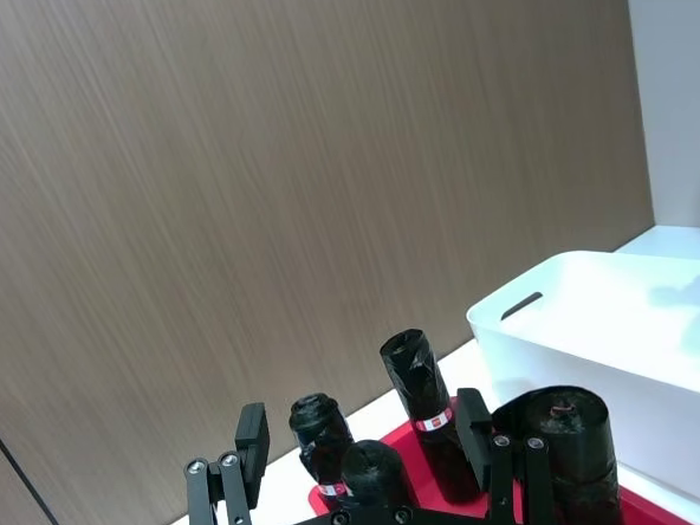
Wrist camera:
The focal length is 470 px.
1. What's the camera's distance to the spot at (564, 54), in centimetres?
About 69.7 centimetres.
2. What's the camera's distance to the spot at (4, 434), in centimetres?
About 43.8 centimetres.
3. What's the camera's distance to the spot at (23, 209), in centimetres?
About 42.3 centimetres.
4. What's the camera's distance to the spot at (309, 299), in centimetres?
About 56.6 centimetres.
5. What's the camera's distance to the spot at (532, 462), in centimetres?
About 14.6 centimetres.
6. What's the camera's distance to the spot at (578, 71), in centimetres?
About 71.4 centimetres.
